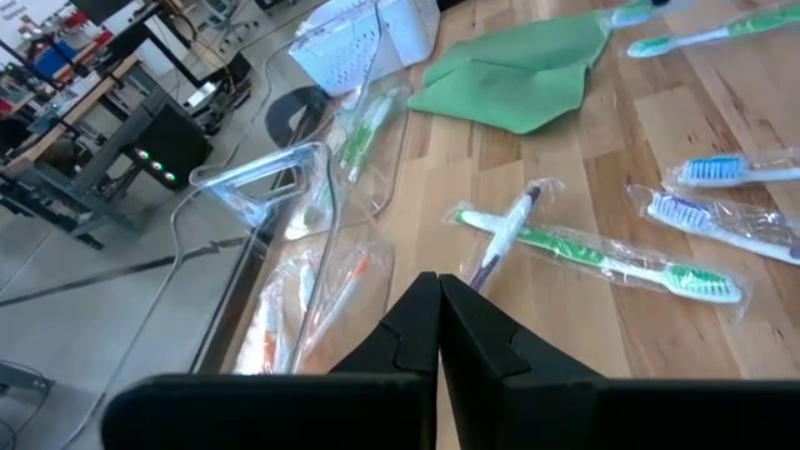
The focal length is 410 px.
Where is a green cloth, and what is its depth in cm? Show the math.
Pixel: (504, 81)
Edge pixels: (412, 107), (595, 60)
Size in the image = √((595 - 412)² + (107 - 60)²) = 189 px
True size ≈ 18.6 cm
Distance = focal length × true size / size in the image = 410 × 18.6 / 189 = 40.3 cm
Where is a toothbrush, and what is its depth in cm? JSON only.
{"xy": [695, 283], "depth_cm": 19.8}
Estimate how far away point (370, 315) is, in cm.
30.2
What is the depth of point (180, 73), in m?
3.834
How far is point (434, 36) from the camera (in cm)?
54.7
